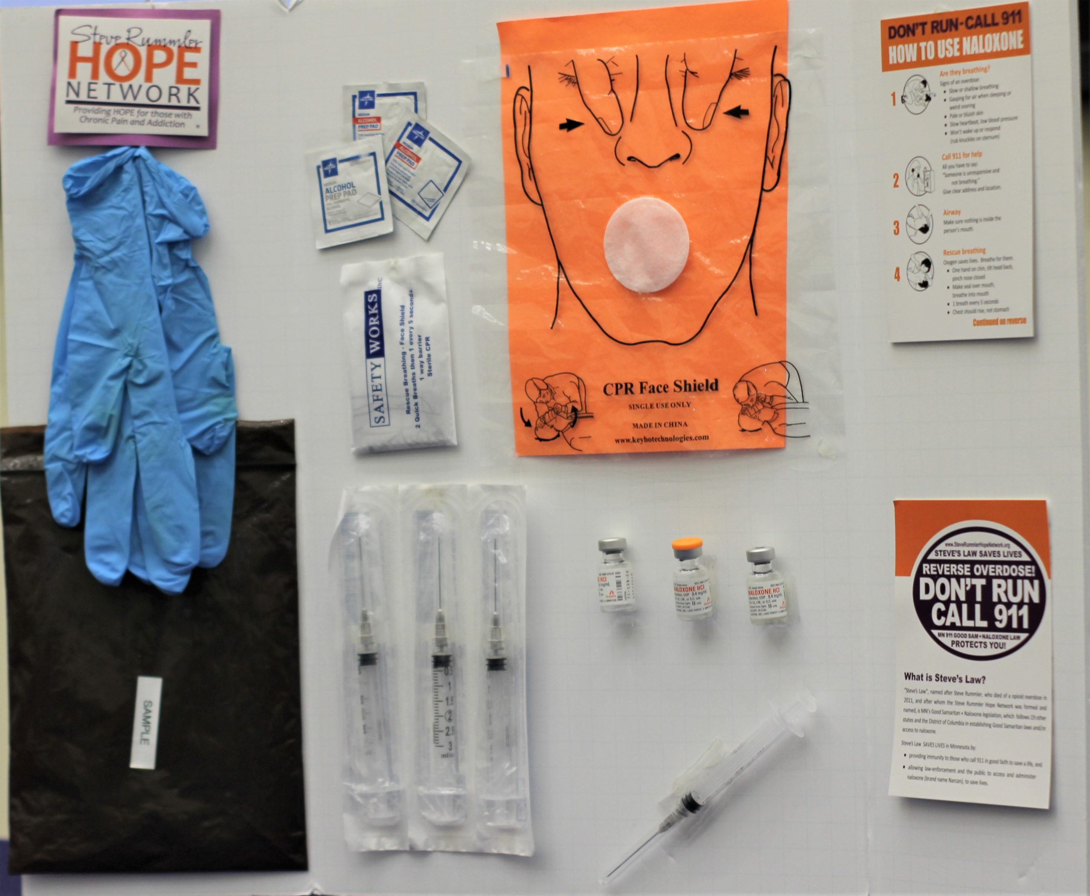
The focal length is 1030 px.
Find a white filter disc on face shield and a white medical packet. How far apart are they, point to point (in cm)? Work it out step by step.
White filter disc on face shield: pixel (646, 244), depth ≈ 47.7 cm
White medical packet: pixel (398, 353), depth ≈ 49.1 cm
Offset across the image ≈ 12.7 cm
Depth offset = 49.1 − 47.7 = 1.4 cm
Straight-line distance = √(offset across the image² + depth offset²) = √(12.7² + 1.4²) = 12.8 cm
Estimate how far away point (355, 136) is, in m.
0.494
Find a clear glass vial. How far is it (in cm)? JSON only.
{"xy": [691, 581], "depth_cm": 46.7}
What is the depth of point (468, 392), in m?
0.492
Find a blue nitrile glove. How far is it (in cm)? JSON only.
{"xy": [190, 394], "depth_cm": 49.7}
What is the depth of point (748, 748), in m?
0.477
